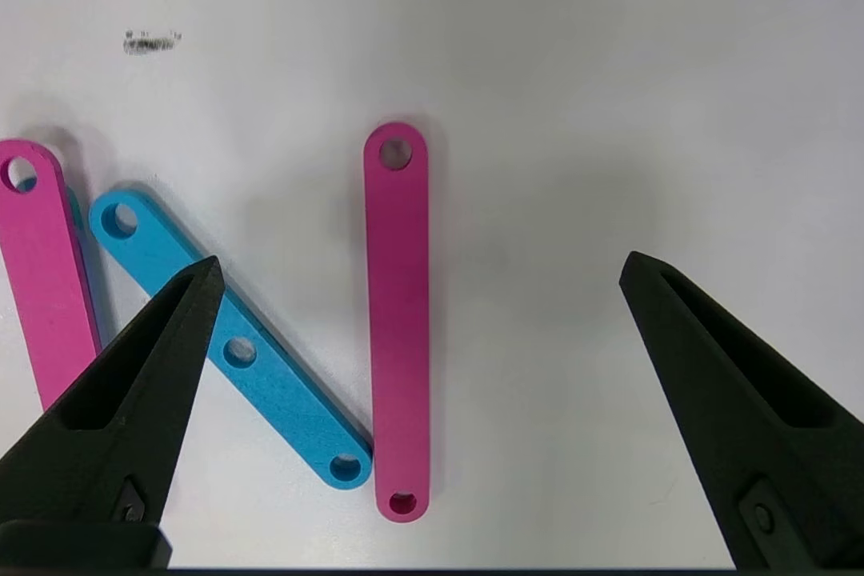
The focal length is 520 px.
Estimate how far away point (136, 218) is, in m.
0.152
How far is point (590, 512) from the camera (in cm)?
18.3
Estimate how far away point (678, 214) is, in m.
0.155
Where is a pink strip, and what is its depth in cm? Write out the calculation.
Pixel: (30, 213)
Opposite edges: (10, 279), (82, 259)
Apparent size = sqrt((82 - 10)^2 + (279 - 259)^2) = 75 px
Actual size ≈ 2.1 cm
Distance = focal length * actual size / apparent size = 520 * 2.1 / 75 = 14.6 cm
